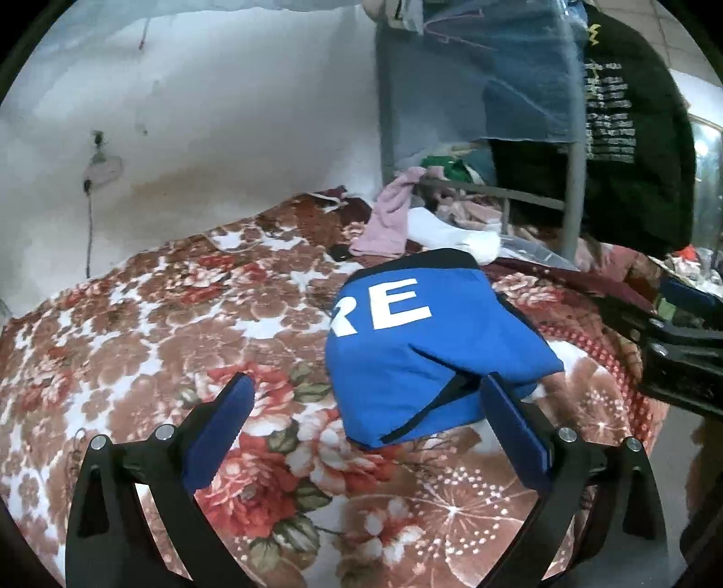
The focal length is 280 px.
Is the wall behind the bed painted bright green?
No, it's whitish.
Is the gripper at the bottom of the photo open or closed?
It's open.
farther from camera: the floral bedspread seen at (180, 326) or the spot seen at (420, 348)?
the floral bedspread
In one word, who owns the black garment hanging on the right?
Unknown
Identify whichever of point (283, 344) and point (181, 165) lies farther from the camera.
point (181, 165)
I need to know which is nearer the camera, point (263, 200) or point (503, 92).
point (503, 92)
